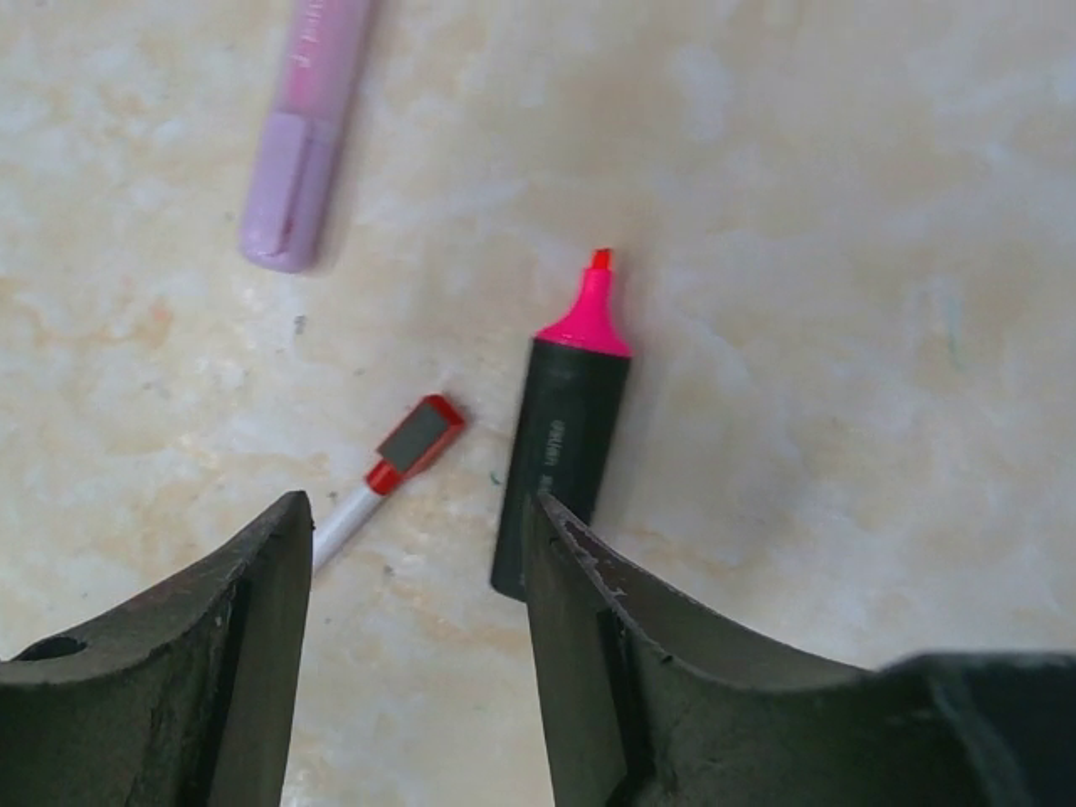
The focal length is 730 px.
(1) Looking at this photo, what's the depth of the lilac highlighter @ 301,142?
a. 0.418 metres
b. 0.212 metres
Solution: b.
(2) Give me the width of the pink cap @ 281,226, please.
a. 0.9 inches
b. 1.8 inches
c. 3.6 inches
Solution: a.
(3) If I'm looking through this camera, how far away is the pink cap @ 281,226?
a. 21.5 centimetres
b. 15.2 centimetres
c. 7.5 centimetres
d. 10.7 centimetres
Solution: a.
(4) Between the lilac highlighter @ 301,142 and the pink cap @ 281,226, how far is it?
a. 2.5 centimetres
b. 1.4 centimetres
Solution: a.
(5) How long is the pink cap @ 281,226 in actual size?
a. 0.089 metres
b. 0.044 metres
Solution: b.
